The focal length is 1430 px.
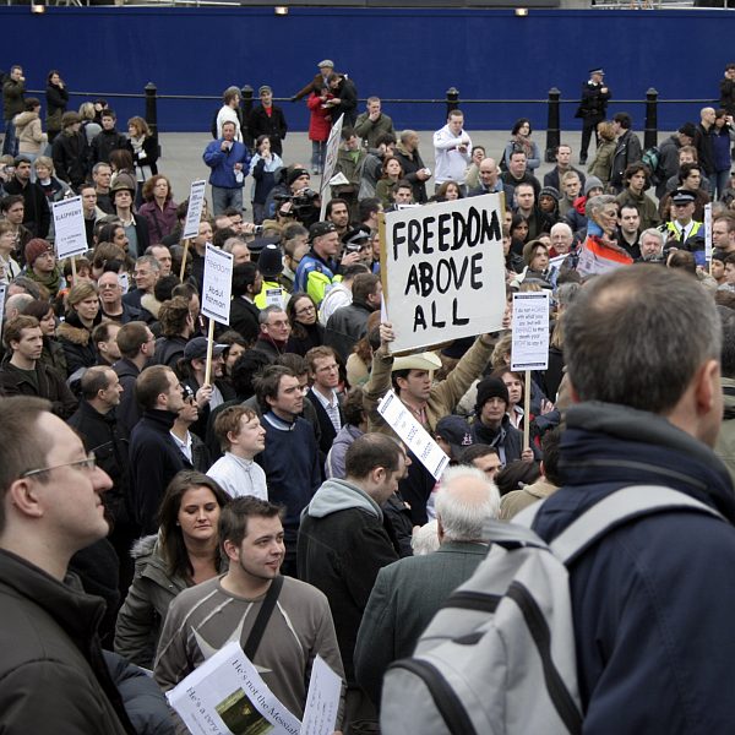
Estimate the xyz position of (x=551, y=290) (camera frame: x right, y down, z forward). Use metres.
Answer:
(1.43, -0.60, 11.16)

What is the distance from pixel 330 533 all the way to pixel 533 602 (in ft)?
12.4

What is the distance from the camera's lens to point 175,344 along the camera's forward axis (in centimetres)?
922

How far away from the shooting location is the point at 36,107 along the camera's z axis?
845 inches

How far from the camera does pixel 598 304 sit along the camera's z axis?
2.19 metres

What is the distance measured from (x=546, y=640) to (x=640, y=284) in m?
0.55

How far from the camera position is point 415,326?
7.84 metres

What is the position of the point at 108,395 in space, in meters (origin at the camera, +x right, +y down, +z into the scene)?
(-1.38, 0.15, 7.65)

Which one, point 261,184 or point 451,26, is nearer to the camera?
point 261,184

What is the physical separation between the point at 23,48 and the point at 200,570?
83.0 feet

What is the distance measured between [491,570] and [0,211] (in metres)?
13.3

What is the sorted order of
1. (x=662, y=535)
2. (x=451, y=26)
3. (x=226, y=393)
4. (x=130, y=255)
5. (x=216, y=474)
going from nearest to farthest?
(x=662, y=535), (x=216, y=474), (x=226, y=393), (x=130, y=255), (x=451, y=26)

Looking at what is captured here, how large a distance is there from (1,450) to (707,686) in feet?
4.97

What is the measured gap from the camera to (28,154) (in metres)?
21.1

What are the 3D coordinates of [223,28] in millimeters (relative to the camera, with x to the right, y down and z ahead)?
(-2978, -7008, 29688)

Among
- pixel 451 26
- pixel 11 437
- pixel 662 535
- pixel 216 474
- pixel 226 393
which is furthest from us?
pixel 451 26

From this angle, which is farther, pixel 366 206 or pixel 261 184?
pixel 261 184

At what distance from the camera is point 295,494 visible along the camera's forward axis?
757 centimetres

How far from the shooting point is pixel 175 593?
5.61 metres

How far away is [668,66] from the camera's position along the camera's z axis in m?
30.5

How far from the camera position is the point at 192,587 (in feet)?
17.1

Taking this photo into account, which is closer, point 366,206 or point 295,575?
point 295,575

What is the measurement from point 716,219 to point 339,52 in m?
18.5
